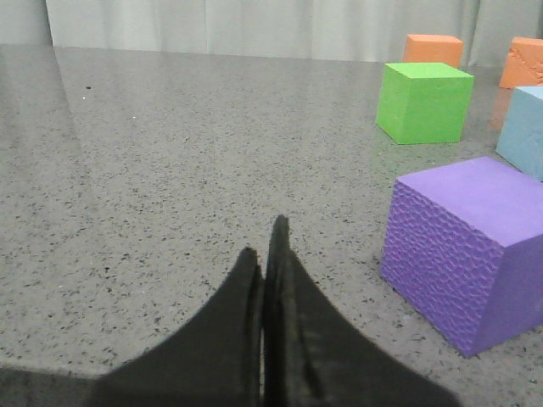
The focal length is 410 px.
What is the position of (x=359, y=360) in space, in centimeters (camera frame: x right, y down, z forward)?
(1.4, 2.8, 6.7)

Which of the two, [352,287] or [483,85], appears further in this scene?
[483,85]

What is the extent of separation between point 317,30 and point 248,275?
2.179 ft

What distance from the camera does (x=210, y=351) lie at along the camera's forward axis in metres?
0.067

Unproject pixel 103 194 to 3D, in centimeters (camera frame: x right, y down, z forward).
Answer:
(-11.8, 0.7, 29.3)

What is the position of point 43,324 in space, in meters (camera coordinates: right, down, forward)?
(-0.103, 0.063, 0.189)

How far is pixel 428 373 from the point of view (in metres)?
0.170

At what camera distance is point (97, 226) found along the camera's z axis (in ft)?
0.847

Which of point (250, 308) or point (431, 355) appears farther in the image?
point (431, 355)

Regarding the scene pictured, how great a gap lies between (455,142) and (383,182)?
0.120 meters

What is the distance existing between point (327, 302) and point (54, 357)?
0.139 m

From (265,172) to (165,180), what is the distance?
7.7cm

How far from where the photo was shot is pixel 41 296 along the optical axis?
20.4 cm

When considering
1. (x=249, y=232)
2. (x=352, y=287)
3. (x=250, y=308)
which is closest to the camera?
(x=250, y=308)

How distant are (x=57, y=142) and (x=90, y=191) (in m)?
0.107

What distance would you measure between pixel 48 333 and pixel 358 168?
0.242 metres

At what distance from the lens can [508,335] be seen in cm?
18.3

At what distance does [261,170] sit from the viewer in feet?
1.090

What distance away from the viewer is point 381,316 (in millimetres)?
197

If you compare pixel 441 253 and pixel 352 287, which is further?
pixel 352 287

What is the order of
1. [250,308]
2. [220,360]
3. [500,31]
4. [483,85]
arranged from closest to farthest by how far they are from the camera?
[220,360], [250,308], [483,85], [500,31]

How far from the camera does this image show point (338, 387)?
5.8cm

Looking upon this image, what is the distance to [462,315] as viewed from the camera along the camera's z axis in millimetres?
174
